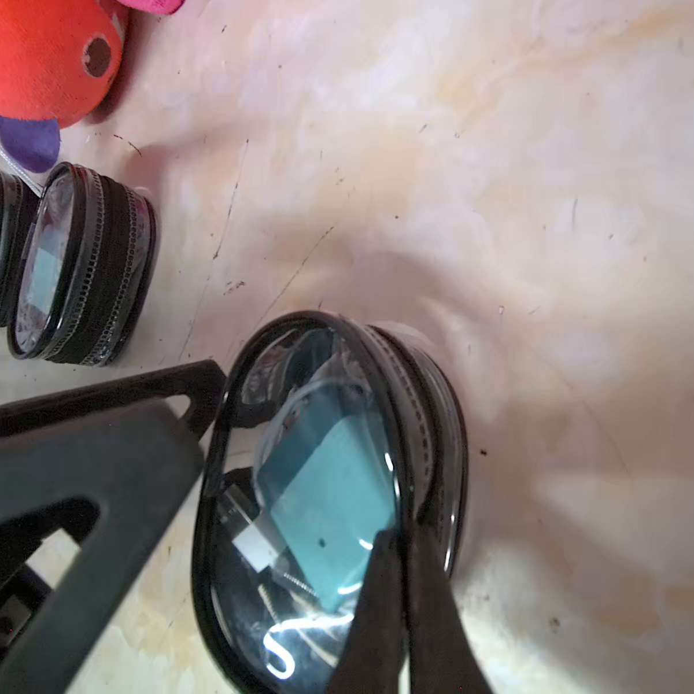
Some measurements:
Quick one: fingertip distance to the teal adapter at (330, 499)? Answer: Approximately 0.026 meters.
